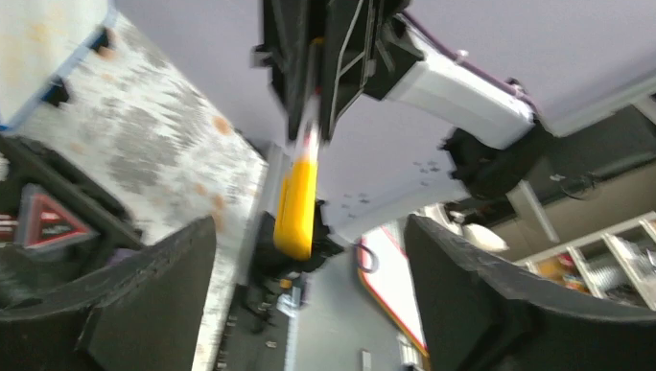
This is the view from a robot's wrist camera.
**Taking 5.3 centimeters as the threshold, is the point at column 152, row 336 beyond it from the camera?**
yep

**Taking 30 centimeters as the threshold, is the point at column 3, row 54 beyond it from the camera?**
yep

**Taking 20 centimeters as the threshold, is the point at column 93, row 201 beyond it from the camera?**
yep

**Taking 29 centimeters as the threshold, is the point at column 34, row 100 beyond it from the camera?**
yep

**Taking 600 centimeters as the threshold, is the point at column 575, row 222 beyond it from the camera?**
nope

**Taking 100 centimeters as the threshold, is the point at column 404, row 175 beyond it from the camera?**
nope

